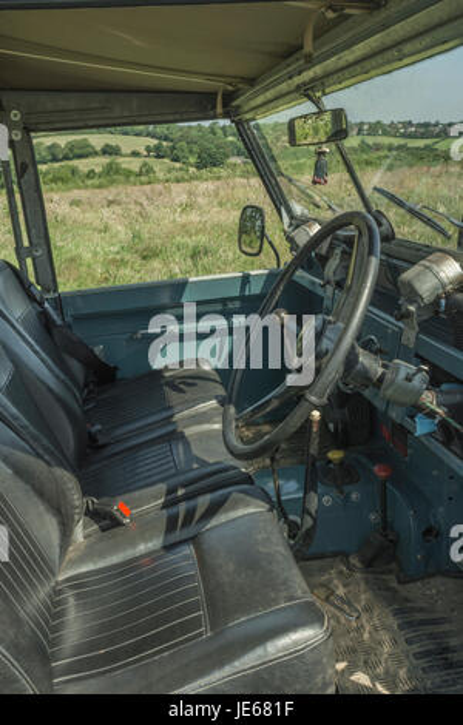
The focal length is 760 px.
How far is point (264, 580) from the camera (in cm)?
126.7
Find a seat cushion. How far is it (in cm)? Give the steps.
Location: (190, 606)
Endpoints: (54, 610), (317, 606)
Span in the image = √((317 − 54)² + (610 − 606)²) = 263 px
Actual span ≈ 43.0 cm
Distance = focal length × actual span ÷ span in the image = 760 × 43.0 ÷ 263 = 124.3 cm
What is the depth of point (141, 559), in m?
1.406
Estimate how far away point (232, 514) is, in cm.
145.3
